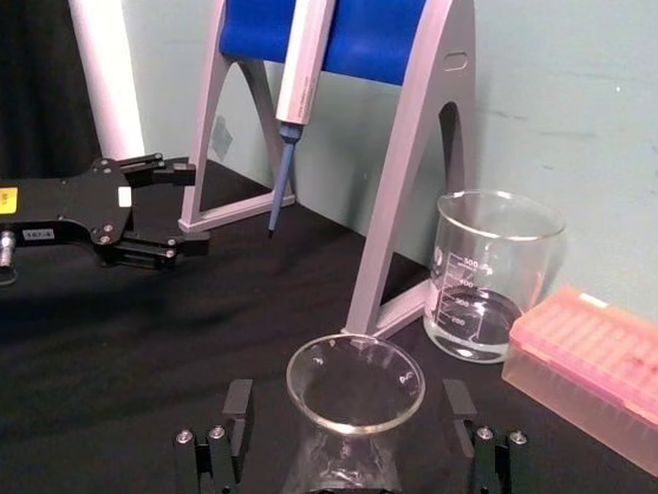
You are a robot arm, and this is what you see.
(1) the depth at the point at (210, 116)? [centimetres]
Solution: Around 51.9 centimetres.
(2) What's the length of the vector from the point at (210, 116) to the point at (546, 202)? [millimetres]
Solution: That's roughly 358 millimetres.
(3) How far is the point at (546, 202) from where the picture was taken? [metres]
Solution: That's 0.392 metres.
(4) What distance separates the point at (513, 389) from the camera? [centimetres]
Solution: It's 35.2 centimetres away.
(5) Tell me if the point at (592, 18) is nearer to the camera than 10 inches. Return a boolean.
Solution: False
